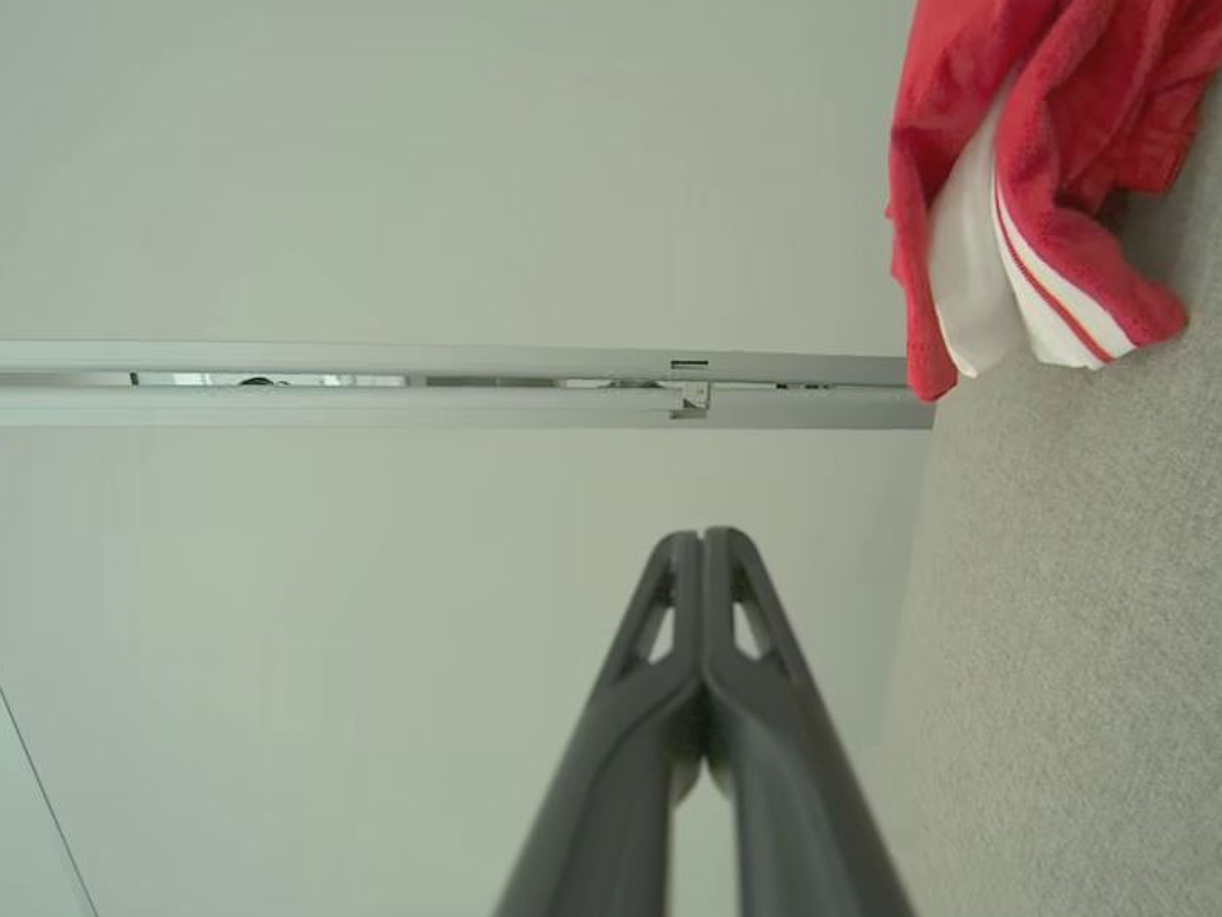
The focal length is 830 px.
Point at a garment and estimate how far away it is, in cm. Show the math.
Location: (1061, 120)
Opposite edges: (897, 98), (1184, 160)
Size in pixels = sqrt((1184 - 897)^2 + (160 - 98)^2) = 294 px
Real size ≈ 7.4 cm
Depth = focal length * real size / size in pixels = 830 * 7.4 / 294 = 20.9 cm
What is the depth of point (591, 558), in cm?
82.8
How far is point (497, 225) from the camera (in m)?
0.71
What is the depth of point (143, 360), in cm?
73.3
